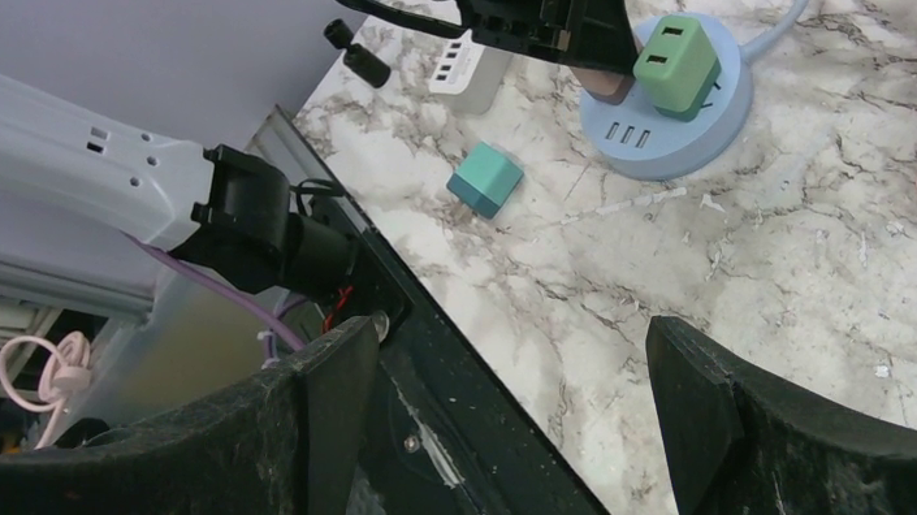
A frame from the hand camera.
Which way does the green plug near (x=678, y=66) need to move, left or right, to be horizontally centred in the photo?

Left.

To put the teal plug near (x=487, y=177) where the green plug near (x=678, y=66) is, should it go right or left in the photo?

Right.

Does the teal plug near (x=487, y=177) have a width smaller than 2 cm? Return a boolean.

False

